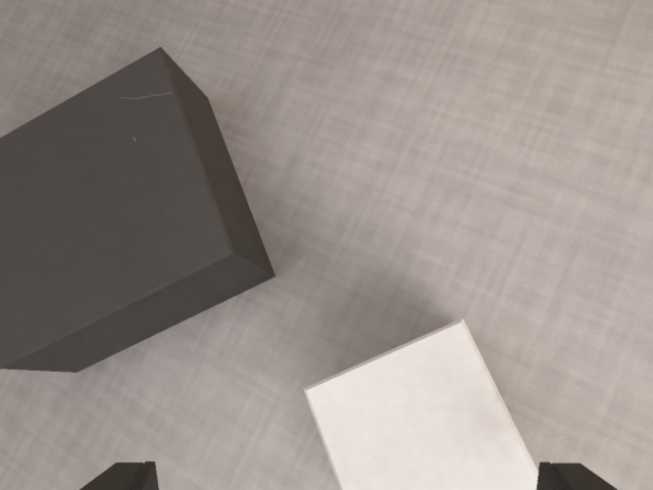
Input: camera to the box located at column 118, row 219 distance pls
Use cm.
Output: 15.1 centimeters
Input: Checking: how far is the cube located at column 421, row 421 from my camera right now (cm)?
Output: 11.1 centimeters
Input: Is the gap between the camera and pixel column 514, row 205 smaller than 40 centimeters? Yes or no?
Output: Yes
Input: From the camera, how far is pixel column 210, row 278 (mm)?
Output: 149 millimeters
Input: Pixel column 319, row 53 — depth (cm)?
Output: 18.5 centimeters
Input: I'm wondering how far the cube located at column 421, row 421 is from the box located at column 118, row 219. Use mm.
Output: 97 millimeters
